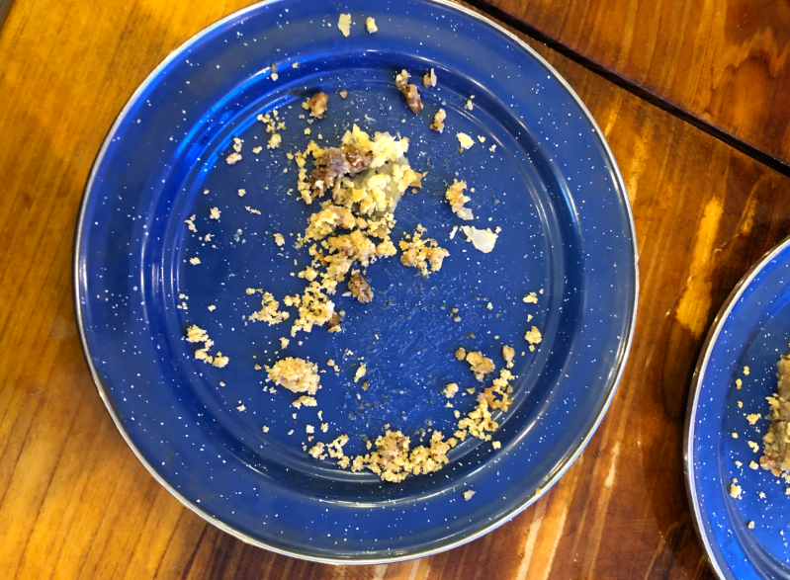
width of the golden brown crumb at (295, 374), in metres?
Just about 0.015 metres.
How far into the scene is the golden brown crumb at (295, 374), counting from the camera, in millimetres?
It's 243 millimetres away.
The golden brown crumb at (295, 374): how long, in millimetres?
Looks like 25 millimetres.
